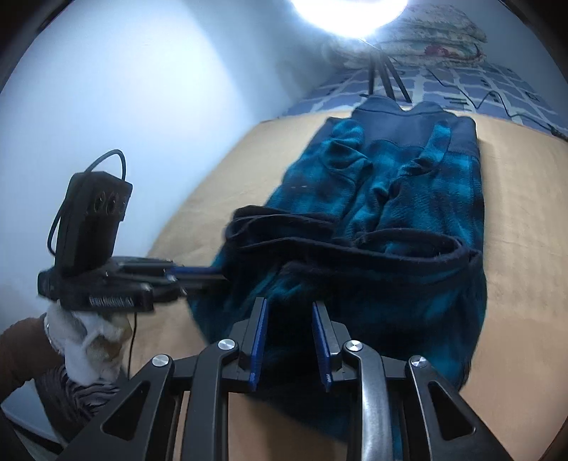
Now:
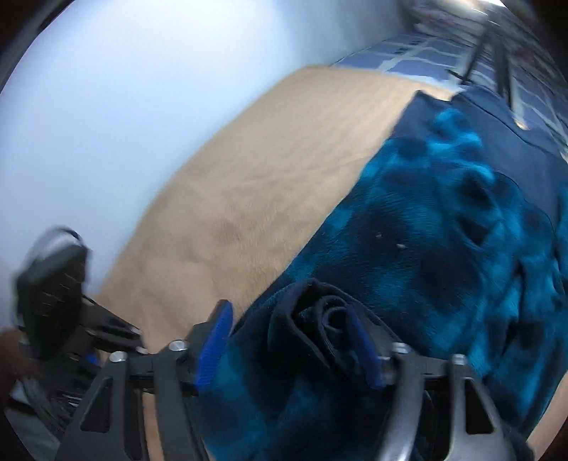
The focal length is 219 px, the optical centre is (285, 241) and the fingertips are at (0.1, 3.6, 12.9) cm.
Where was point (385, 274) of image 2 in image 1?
[299, 201]
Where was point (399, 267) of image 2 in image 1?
[306, 196]
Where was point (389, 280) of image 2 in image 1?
[302, 203]
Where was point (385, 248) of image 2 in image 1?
[298, 191]
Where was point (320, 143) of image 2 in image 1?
[270, 165]
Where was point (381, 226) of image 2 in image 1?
[294, 183]
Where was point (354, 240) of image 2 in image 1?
[283, 195]
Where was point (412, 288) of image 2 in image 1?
[314, 201]
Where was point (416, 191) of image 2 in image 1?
[310, 162]
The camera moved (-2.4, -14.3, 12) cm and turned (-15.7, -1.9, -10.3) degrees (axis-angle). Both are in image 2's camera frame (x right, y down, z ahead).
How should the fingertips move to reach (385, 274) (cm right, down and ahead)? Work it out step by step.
In image 1: (299, 201)
Lens distortion: small
Corrected for the turn = (299, 201) rotated by (15.7, 1.9, 10.3) degrees = (321, 138)
Disparity in y = 138 - 274 = -136 px
Pixels from centre = 138 - 241 = -103 px
Depth = (focal length · move down - pixels from centre · move ahead) / disparity = (219 · (-14.3) - (-103) · 12) / (-136) = (-3131.7 - (-1236)) / (-136) = -1895.7 / (-136) = 13.9 cm
Right of the camera ≈ 6.9 cm
Down from the camera ≈ 2.3 cm
From the fingertips = (right, down, depth) - fingertips = (6.9, 2.3, 13.9) - (0.1, 3.6, 12.9) = (6.8, -1.3, 1.0) cm
Is that point where the fingertips would close? no
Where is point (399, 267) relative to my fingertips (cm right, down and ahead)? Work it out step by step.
In image 1: (306, 196)
Lens distortion: noticeable, but triangulation still works here
Corrected for the turn = (306, 196) rotated by (15.7, 1.9, 10.3) degrees = (330, 134)
Disparity in y = 134 - 267 = -133 px
Pixels from centre = 134 - 241 = -107 px
Depth = (focal length · move down - pixels from centre · move ahead) / disparity = (219 · (-14.3) - (-107) · 12) / (-133) = (-3131.7 - (-1284)) / (-133) = -1847.7 / (-133) = 13.9 cm
Right of the camera ≈ 8.0 cm
Down from the camera ≈ 1.9 cm
From the fingertips = (right, down, depth) - fingertips = (8.0, 1.9, 13.9) - (0.1, 3.6, 12.9) = (7.9, -1.7, 1.0) cm
Is that point where the fingertips would close? no
